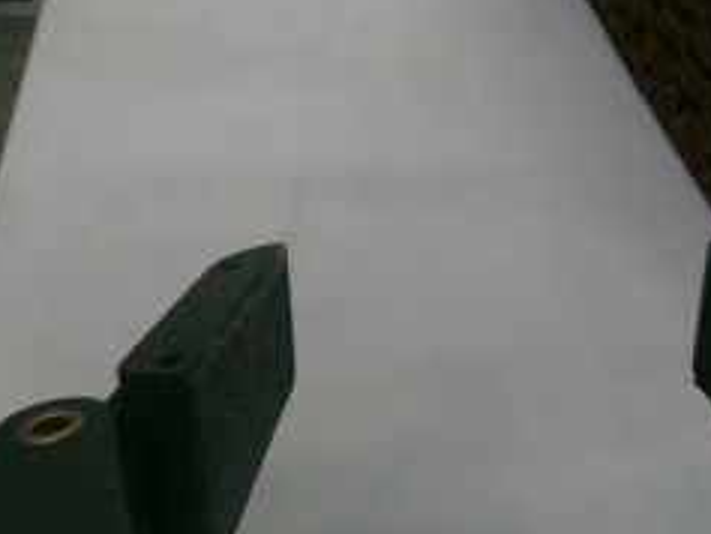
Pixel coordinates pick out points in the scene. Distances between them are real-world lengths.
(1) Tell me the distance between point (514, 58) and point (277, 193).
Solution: 11.0 cm
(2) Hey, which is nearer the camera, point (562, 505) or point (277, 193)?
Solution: point (562, 505)
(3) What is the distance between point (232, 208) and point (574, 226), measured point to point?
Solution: 10.3 cm
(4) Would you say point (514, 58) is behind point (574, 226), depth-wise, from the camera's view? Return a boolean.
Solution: true
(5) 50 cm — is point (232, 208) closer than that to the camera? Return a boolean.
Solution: true
